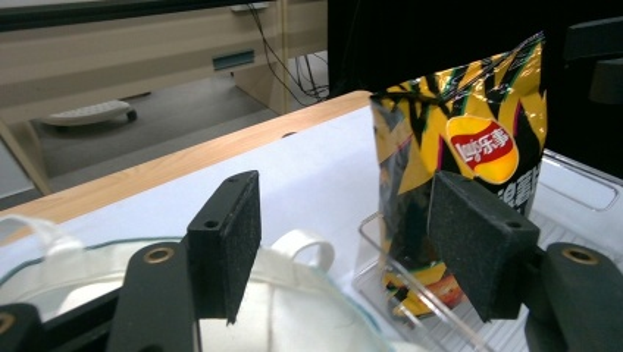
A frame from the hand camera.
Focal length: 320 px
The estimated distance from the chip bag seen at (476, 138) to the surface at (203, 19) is 140 centimetres.
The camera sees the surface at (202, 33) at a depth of 135 centimetres.
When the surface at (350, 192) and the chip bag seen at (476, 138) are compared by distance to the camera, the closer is the chip bag seen at (476, 138).
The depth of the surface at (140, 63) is 127 centimetres.
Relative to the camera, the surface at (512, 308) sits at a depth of 8 centimetres.
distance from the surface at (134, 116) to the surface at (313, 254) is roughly 180 centimetres
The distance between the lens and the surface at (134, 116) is 177 centimetres.
